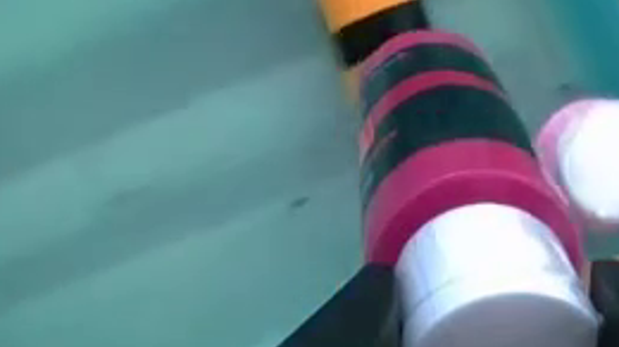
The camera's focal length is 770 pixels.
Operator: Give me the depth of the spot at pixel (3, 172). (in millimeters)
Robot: Around 294 mm.
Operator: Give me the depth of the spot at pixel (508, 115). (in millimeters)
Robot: Around 133 mm.
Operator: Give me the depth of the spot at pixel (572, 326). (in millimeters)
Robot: Around 89 mm.
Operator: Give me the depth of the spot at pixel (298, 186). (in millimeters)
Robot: Around 278 mm.
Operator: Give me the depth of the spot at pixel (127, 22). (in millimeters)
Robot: Around 288 mm.
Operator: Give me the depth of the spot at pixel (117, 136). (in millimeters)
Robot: Around 288 mm.
